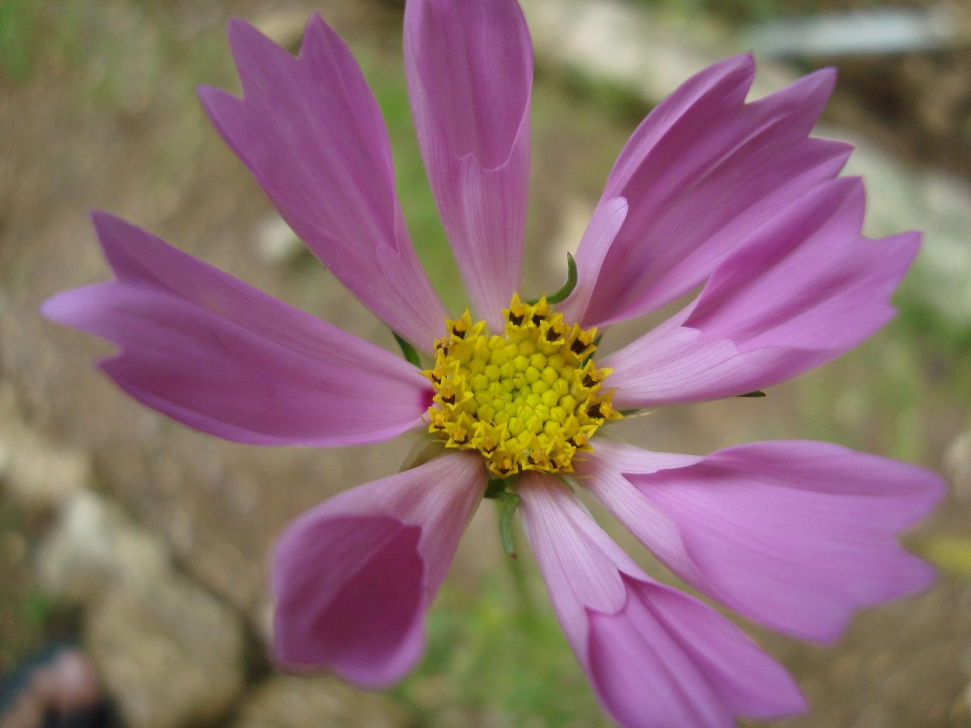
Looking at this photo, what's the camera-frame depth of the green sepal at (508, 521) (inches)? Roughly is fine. 3
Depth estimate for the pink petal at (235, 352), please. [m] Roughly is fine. 0.08
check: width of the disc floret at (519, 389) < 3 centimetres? Yes
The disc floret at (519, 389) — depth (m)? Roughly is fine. 0.10
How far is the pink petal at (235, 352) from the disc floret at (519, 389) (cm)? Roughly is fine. 3
